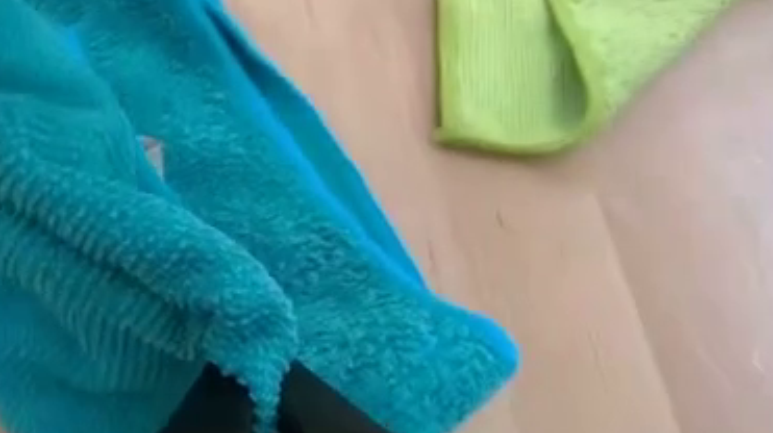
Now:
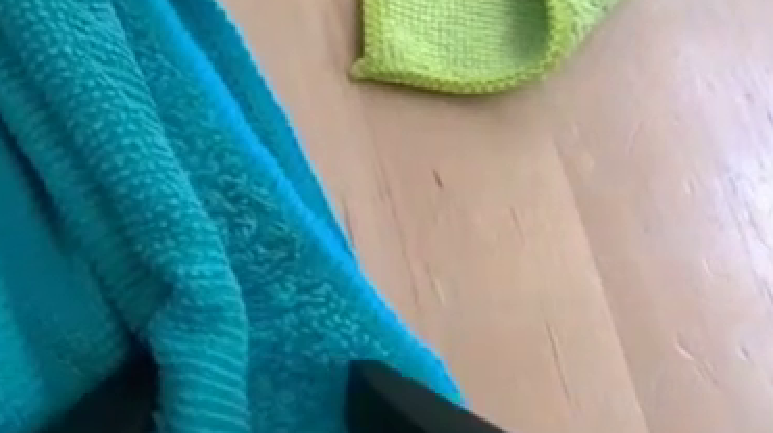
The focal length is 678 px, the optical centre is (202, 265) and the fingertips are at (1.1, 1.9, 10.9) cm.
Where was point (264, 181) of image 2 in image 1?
[345, 225]
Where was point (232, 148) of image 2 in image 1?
[318, 203]
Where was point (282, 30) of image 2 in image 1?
[378, 107]
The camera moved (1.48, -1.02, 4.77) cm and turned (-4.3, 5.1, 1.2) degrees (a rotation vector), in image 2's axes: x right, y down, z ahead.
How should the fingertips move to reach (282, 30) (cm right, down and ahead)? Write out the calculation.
In image 1: (378, 107)
Lens distortion: small
With the camera's turn undone = (378, 107) rotated by (4.3, -5.1, -1.2) degrees = (314, 53)
Parallax in x = 314 − 282 = 32 px
Pixels from centre = 314 − 202 = 112 px
Depth = (focal length × move right − pixels from centre × move ahead) ÷ parallax = (678 × 1.48 − 112 × 4.77) ÷ 32 = (1003.44 − 534.24) ÷ 32 = 469.2 ÷ 32 = 14.7 cm
Right of the camera = (x − centre x) × depth ÷ focal length = (282 − 202) × 14.7 ÷ 678 = 1.7 cm
Down from the camera = (y − centre y) × depth ÷ focal length = (30 − 265) × 14.7 ÷ 678 = -5.1 cm
From the fingertips = (right, down, depth) − fingertips = (1.7, -5.1, 14.7) − (1.1, 1.9, 10.9) = (0.6, -7.0, 3.8) cm
Would closing now pinch that exact spot? no
